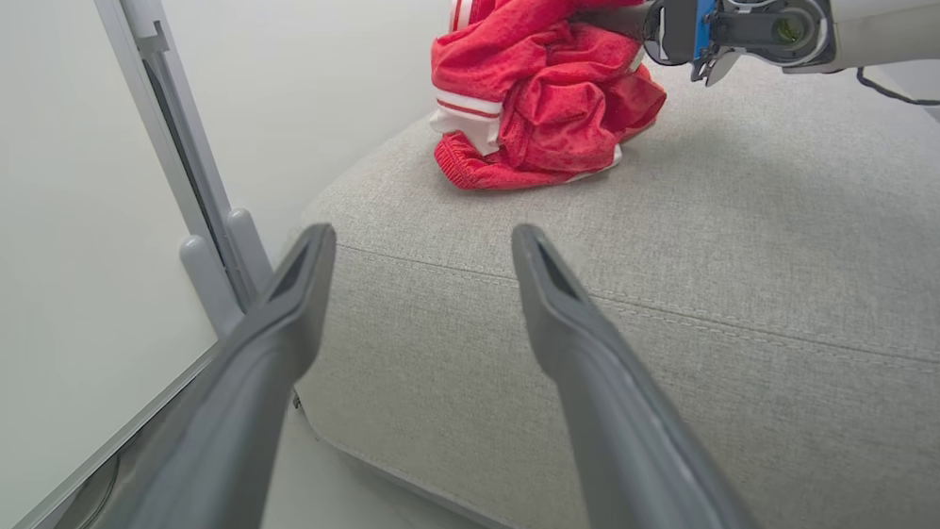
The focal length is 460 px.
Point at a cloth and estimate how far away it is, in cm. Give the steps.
Location: (548, 97)
Edge pixels: (437, 94), (635, 58)
Apparent span = sqrt((635 - 437)^2 + (94 - 58)^2) = 201 px
Real span ≈ 14.7 cm
Distance from the camera = focal length * real span / apparent span = 460 * 14.7 / 201 = 33.6 cm
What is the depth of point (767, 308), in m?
0.235
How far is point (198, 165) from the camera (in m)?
0.603
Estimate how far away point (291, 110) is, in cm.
73.0
